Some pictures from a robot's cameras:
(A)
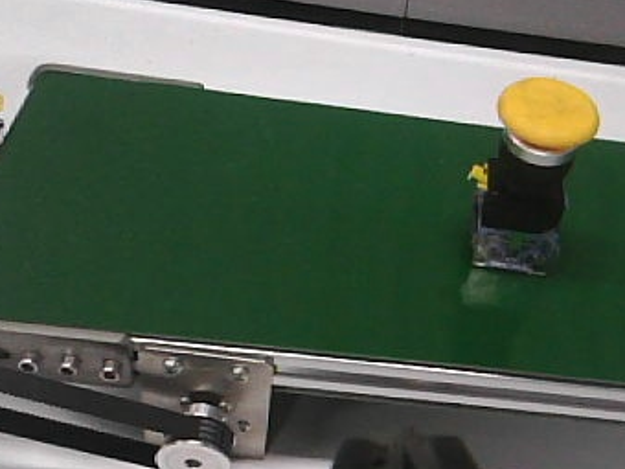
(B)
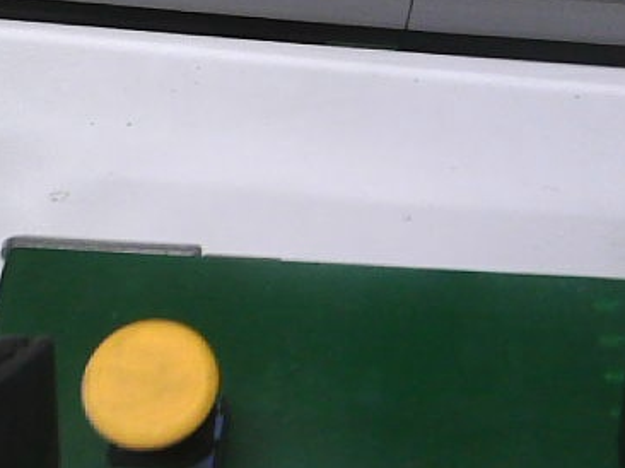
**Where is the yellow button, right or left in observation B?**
left

